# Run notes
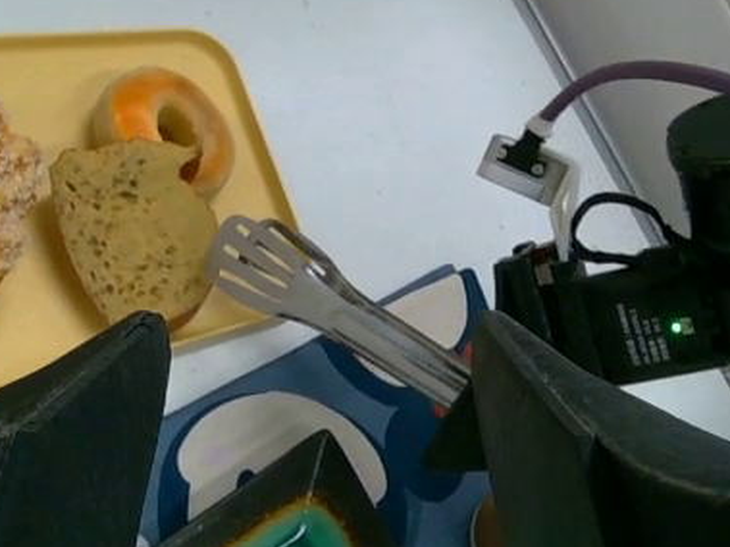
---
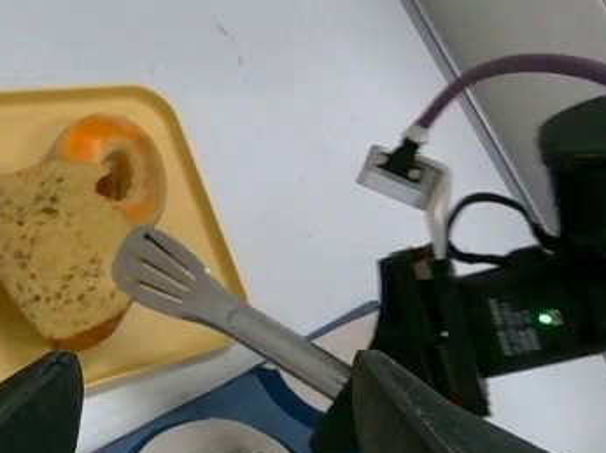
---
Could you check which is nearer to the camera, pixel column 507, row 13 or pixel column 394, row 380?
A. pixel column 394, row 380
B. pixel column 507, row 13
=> A.
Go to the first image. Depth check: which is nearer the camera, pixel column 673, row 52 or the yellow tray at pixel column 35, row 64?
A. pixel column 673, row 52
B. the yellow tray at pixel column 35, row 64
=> B.
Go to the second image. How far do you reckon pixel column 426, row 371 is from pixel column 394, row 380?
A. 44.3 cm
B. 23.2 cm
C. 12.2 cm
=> B.
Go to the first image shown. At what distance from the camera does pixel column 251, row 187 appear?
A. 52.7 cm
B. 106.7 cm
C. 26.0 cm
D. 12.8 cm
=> A.
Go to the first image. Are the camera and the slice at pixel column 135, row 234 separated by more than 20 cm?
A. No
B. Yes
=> B.
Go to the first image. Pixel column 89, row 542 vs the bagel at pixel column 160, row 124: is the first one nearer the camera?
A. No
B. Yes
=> B.
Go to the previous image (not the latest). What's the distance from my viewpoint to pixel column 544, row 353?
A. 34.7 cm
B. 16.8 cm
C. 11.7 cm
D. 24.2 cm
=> C.
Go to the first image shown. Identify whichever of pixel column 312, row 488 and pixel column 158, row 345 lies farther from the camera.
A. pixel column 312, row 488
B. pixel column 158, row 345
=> A.
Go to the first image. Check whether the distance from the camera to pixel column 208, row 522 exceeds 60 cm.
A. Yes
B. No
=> B.
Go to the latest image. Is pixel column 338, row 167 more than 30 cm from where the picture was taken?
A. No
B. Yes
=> B.
